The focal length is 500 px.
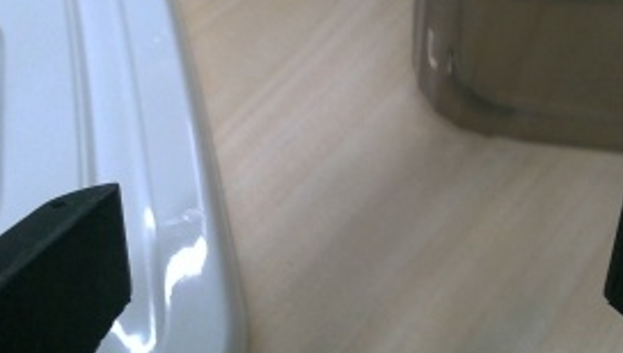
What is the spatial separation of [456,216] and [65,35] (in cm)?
16.2

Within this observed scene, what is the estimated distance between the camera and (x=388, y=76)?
0.180 m

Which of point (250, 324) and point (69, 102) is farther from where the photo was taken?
point (69, 102)

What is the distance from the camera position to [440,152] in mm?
164

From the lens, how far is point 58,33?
19.4 cm

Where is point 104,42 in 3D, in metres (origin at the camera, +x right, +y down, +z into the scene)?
(-0.080, -0.052, 0.191)

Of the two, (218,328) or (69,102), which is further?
(69,102)

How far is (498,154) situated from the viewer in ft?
0.533

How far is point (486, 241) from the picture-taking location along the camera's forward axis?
0.487 feet

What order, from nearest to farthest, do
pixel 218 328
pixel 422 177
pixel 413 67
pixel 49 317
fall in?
pixel 49 317 → pixel 218 328 → pixel 422 177 → pixel 413 67

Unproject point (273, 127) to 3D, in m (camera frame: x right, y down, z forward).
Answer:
(-0.013, -0.017, 0.172)

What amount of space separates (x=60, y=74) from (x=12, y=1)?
0.050 meters

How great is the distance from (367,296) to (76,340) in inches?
3.38

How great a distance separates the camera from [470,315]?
0.455ft

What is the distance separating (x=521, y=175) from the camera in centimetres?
15.8

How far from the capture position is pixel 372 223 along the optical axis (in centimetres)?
15.4

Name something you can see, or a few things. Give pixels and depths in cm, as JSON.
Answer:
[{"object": "lid", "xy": [10, 143], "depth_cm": 17.2}, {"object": "bin", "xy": [614, 30], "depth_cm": 18.5}]

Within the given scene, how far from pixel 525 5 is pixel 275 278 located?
0.145m
